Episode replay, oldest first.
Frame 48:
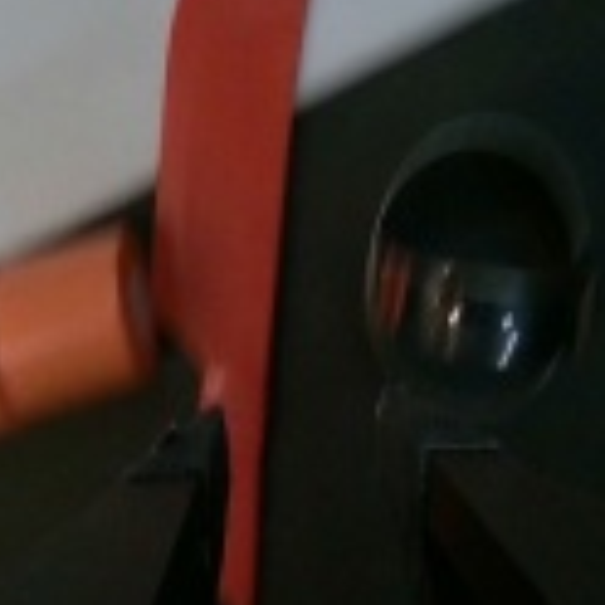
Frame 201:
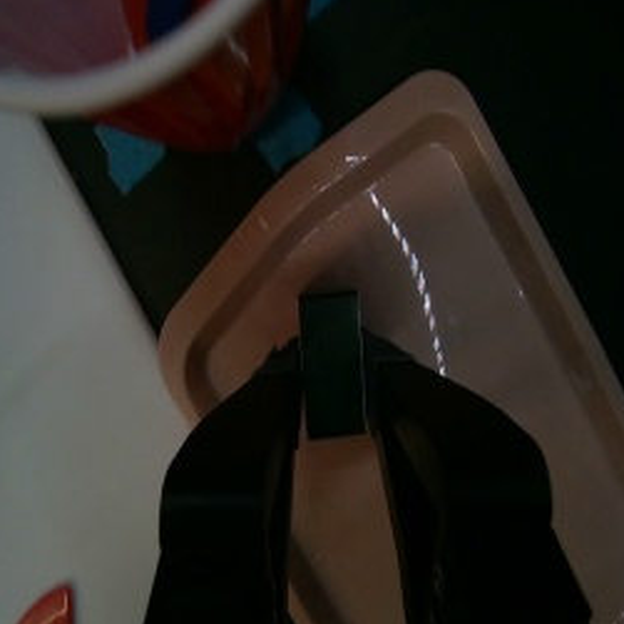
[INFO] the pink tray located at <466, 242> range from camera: 5.8 inches
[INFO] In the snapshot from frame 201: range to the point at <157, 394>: 5.9 inches
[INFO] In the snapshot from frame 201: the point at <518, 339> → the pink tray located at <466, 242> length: 1.4 inches
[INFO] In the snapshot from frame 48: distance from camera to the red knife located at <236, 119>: 9.4 inches
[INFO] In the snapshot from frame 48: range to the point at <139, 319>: 8.8 inches
